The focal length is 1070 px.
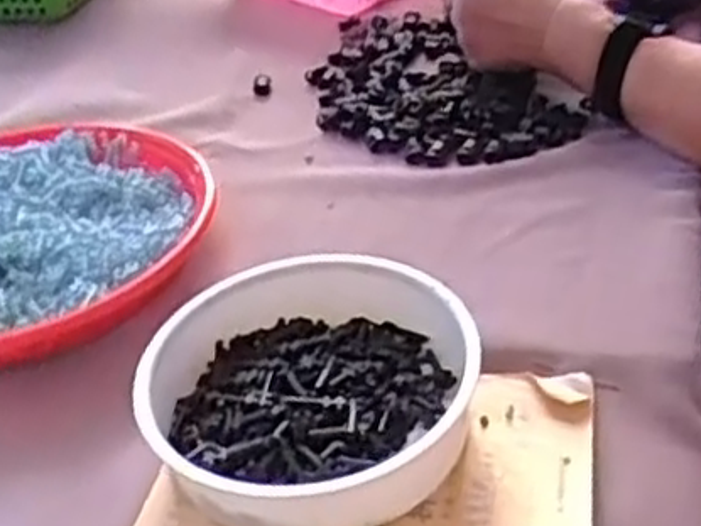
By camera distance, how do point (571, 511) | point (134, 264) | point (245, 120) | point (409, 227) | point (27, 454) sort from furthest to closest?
1. point (245, 120)
2. point (409, 227)
3. point (134, 264)
4. point (27, 454)
5. point (571, 511)

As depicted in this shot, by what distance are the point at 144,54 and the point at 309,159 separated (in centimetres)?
31.7

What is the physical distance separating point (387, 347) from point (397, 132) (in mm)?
242

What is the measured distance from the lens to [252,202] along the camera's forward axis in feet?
2.36

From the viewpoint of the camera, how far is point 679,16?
38.52 inches

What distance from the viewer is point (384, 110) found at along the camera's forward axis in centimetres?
79.6

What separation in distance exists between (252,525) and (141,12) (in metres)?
0.69

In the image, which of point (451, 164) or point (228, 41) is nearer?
point (451, 164)

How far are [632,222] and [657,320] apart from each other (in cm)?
11.1

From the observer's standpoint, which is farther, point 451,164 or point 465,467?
point 451,164

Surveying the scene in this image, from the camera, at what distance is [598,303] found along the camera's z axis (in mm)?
598

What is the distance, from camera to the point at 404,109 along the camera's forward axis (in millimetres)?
788

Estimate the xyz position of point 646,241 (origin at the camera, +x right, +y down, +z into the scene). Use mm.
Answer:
(180, -13, 650)

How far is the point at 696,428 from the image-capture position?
0.53 m

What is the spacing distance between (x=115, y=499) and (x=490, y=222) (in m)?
0.30

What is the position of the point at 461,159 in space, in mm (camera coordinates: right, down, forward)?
(77, -71, 743)

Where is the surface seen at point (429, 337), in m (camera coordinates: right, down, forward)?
(0.042, 0.039, 0.570)

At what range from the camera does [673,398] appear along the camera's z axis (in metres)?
0.54

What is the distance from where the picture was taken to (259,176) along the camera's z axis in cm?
75.3

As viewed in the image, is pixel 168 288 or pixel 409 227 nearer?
pixel 168 288

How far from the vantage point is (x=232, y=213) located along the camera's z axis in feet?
2.28

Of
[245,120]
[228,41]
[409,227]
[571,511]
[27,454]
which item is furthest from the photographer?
[228,41]

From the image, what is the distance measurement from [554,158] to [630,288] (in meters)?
0.16
